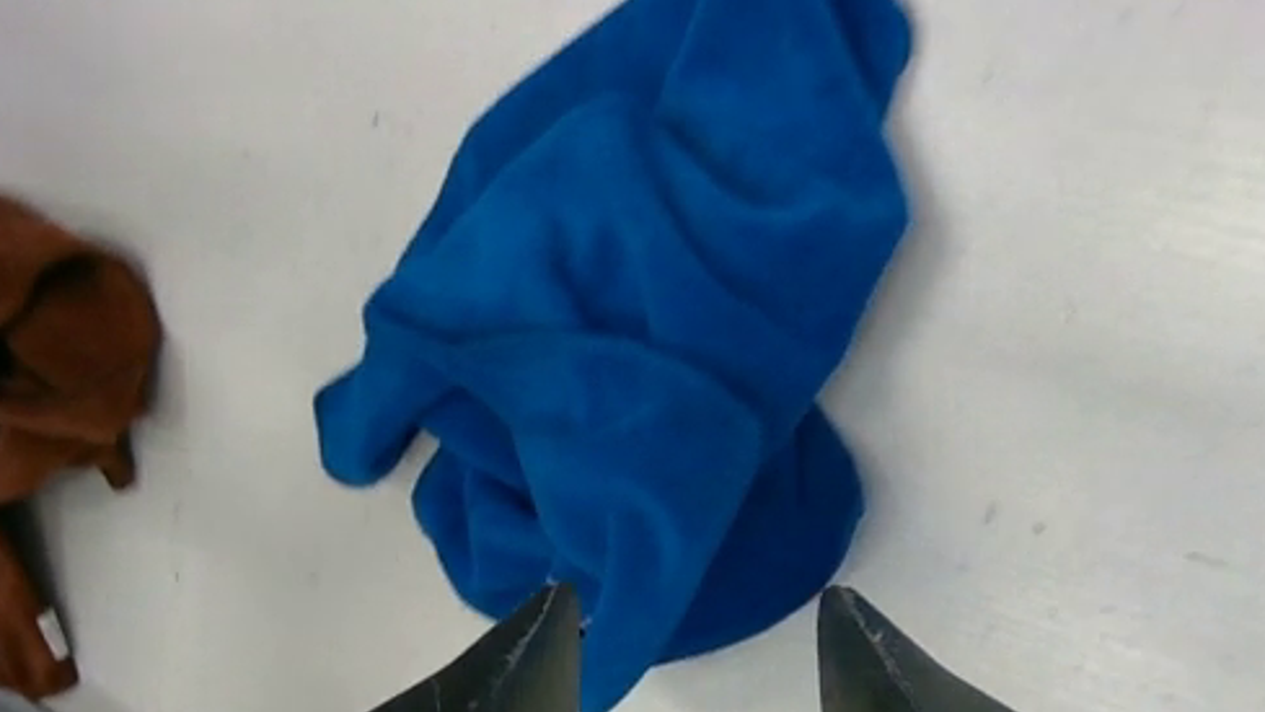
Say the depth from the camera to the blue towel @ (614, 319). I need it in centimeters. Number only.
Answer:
31.5
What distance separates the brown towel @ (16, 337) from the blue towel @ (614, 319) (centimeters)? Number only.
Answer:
33.8
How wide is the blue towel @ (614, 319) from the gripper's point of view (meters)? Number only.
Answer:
0.231
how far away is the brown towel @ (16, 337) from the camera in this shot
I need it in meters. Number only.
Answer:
0.475
